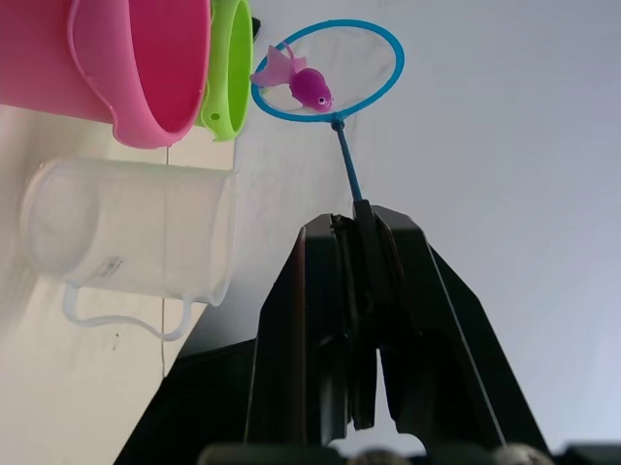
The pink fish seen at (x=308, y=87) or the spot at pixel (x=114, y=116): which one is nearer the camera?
the spot at pixel (x=114, y=116)
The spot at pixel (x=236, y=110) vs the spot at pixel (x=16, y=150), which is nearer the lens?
the spot at pixel (x=16, y=150)
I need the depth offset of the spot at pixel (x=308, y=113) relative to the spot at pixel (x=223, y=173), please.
-46 mm
